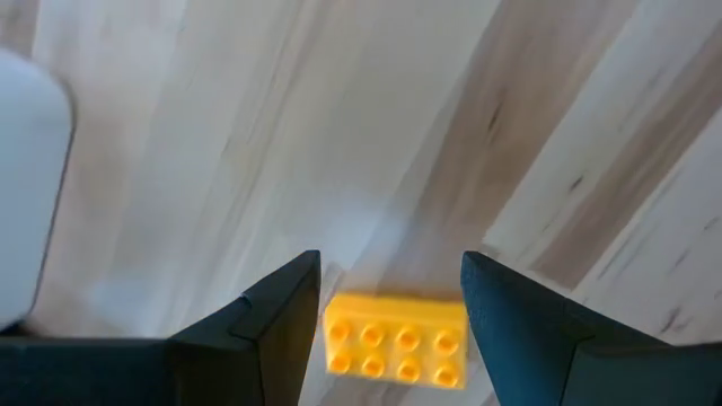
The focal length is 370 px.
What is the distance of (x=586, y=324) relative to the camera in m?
0.066

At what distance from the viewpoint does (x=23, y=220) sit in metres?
0.208

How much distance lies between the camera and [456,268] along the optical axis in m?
0.169

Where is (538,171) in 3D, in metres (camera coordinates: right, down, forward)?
(0.073, -0.014, 0.151)

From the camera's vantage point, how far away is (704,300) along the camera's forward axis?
14.5 cm

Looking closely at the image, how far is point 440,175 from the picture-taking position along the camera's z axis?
0.530 feet

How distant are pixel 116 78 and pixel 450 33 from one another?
175 mm

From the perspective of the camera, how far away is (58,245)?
23.1 cm

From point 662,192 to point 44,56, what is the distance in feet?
1.032

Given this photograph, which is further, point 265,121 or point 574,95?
point 265,121

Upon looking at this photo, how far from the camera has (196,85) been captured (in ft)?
0.603

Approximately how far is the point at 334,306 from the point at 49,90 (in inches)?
8.00

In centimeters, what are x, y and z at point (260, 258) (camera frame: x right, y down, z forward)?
(-5.5, 2.8, 19.5)

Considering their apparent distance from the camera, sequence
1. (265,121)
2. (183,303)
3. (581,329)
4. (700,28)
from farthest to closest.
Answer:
(183,303) > (265,121) > (700,28) > (581,329)

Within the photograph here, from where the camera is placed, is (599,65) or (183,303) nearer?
(599,65)

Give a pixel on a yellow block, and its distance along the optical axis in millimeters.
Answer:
(394,336), 161 millimeters

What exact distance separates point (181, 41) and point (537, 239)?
0.636ft

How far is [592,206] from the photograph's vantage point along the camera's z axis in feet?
0.487
